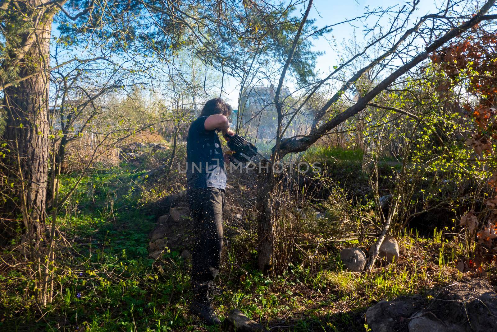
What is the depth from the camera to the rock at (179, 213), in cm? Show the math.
Edges: (169, 214), (190, 214)
True size parallel to the image plane: about 30.3 cm
Size in the image = 190 - 169 = 21 px
Focal length: about 310 px
Depth = focal length * true size / size in the image = 310 * 30.3 / 21 = 447.3 cm
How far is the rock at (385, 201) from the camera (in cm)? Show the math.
Edges: (391, 194), (380, 206)
True size parallel to the image plane: about 27.8 cm
Size in the image = sqrt((391 - 380)^2 + (206 - 194)^2) = 16 px
Depth = focal length * true size / size in the image = 310 * 27.8 / 16 = 538.6 cm
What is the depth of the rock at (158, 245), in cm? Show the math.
Edges: (149, 246), (166, 243)
True size parallel to the image plane: about 23.3 cm
Size in the image = sqrt((166 - 149)^2 + (246 - 243)^2) = 17 px
Depth = focal length * true size / size in the image = 310 * 23.3 / 17 = 424.9 cm
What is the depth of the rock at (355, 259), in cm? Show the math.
Edges: (340, 258), (366, 258)
True size parallel to the image plane: about 31.0 cm
Size in the image = 366 - 340 = 26 px
Depth = focal length * true size / size in the image = 310 * 31.0 / 26 = 369.6 cm
